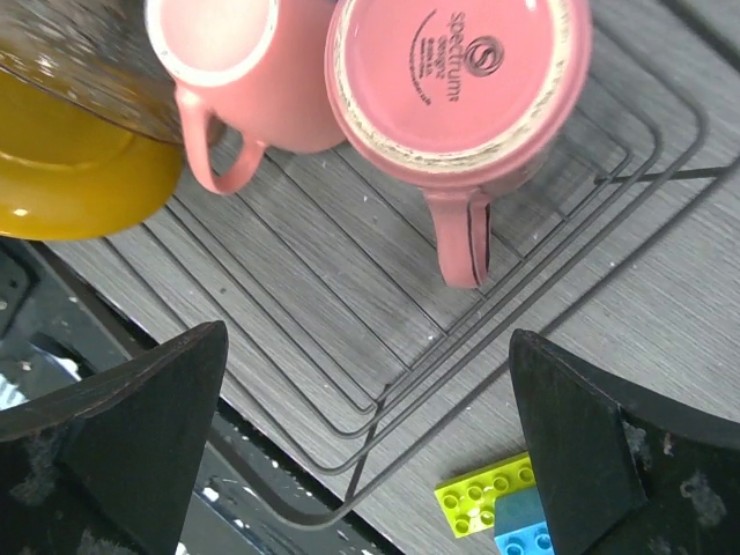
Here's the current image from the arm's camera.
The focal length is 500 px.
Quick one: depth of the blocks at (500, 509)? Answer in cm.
27.7 cm from the camera.

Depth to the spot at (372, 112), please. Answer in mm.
I'd say 170 mm.

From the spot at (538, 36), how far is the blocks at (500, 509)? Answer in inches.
I'd say 9.5 in.

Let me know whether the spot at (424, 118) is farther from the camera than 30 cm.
nope

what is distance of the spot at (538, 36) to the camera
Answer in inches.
It's 6.0 in away.

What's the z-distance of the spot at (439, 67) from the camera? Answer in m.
0.163 m or so.

